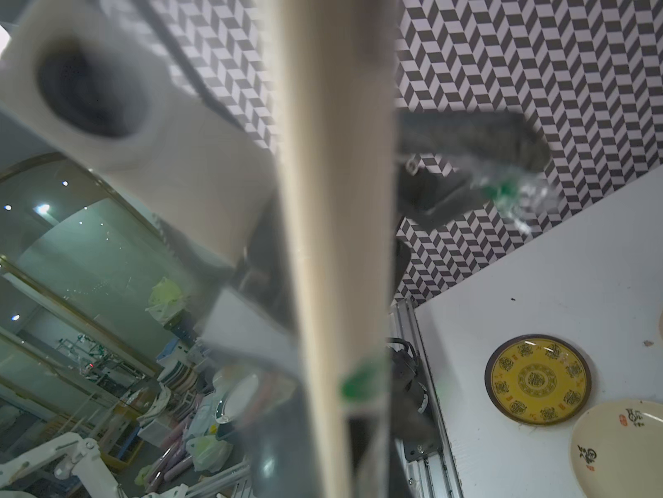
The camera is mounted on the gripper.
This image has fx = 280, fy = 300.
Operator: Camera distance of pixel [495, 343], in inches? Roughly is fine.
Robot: 20in
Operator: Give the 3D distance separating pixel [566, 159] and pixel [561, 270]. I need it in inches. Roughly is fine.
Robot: 9in
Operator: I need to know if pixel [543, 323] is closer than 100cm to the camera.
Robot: yes
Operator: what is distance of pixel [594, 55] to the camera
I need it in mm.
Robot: 515mm
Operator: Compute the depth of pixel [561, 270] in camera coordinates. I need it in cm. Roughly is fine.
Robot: 54cm
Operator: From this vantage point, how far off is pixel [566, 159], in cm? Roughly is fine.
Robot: 59cm
